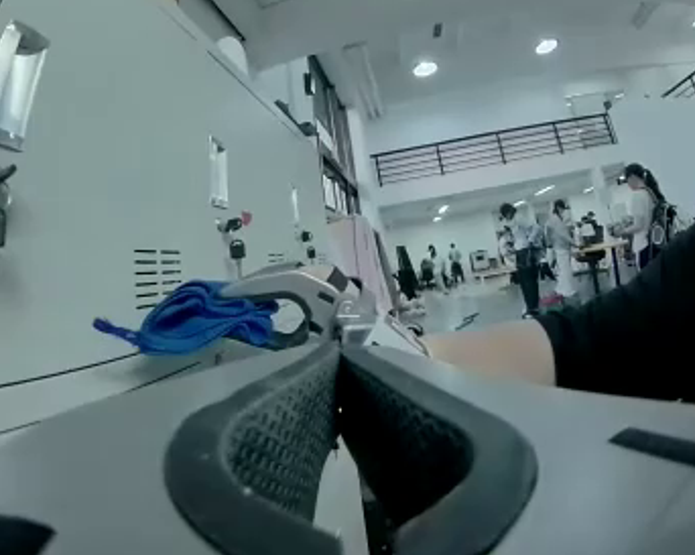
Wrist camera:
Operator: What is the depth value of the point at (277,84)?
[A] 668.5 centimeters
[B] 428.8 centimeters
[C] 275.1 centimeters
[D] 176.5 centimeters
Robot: [D]
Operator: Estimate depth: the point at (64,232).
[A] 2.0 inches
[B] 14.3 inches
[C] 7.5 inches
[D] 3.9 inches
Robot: [C]
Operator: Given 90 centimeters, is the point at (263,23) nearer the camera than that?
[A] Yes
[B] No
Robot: [B]
